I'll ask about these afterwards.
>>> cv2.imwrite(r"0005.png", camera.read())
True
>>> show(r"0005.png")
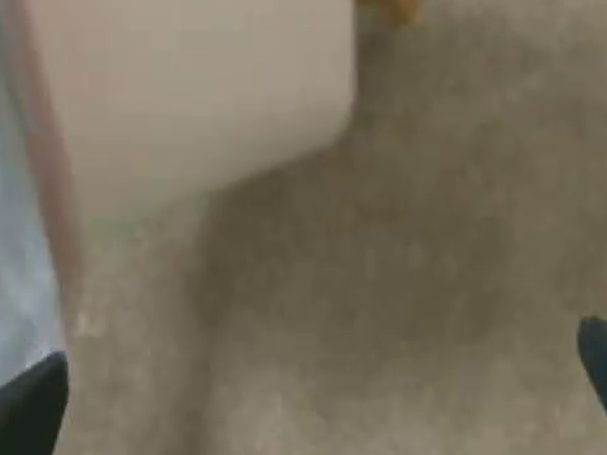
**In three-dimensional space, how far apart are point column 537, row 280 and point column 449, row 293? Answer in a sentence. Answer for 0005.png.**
The Euclidean distance from point column 537, row 280 to point column 449, row 293 measures 59 millimetres.

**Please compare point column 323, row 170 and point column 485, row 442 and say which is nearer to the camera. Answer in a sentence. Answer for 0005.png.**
Of point column 323, row 170 and point column 485, row 442, the lower depth value goes to point column 485, row 442.

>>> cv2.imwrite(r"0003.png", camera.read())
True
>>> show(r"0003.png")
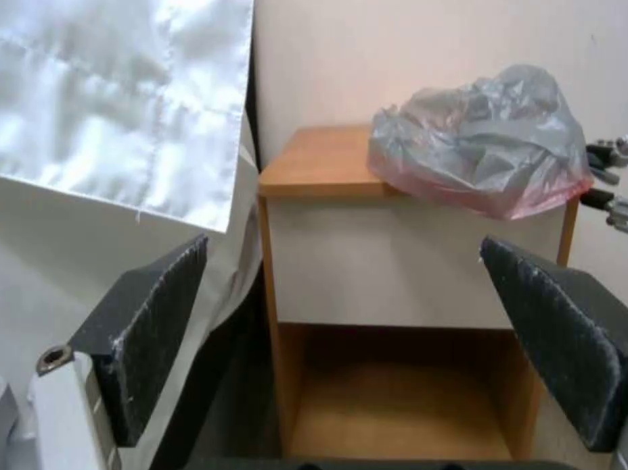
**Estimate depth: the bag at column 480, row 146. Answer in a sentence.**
From where the picture was taken, the bag at column 480, row 146 is about 321 millimetres away.

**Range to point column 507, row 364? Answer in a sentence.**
The camera is separated from point column 507, row 364 by 543 millimetres.

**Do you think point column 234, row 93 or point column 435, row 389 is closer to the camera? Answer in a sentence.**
Weighing point column 234, row 93 against point column 435, row 389 for camera distance, the nearer is point column 234, row 93.

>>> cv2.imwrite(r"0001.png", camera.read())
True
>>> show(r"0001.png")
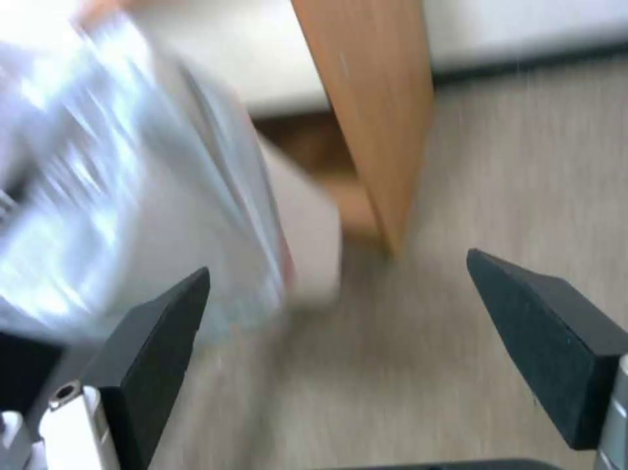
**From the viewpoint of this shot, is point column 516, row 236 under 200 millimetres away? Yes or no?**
No.

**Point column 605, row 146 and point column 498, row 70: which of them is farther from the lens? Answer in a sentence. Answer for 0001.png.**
Ranking point column 605, row 146 and point column 498, row 70 by depth, the farther comes out as point column 498, row 70.

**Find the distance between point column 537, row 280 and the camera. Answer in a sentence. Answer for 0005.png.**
From the lens, point column 537, row 280 is about 428 millimetres away.

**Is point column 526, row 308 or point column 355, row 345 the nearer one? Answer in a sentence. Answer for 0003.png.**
Point column 526, row 308 and point column 355, row 345 differ in depth, and the closer of them is point column 526, row 308.

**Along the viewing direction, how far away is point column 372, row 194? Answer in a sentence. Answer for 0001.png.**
Point column 372, row 194 lies at roughly 468 millimetres from the camera.

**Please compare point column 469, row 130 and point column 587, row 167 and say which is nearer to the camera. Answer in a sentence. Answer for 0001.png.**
Weighing point column 469, row 130 against point column 587, row 167 for camera distance, the nearer is point column 587, row 167.

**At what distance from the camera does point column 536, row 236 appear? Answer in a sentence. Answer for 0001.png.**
Seen from the camera, point column 536, row 236 lies at a depth of 484 millimetres.

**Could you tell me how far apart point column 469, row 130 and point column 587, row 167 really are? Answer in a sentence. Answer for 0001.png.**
Point column 587, row 167 lies at a distance from point column 469, row 130 of about 190 millimetres.

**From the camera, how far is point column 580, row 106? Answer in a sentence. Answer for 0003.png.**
As far as I can tell, point column 580, row 106 is 632 millimetres from the camera.

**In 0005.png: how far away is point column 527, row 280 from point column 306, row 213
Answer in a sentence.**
Point column 306, row 213 and point column 527, row 280 sit about 175 millimetres from each other.

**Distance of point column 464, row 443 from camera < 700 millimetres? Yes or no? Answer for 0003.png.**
Yes.

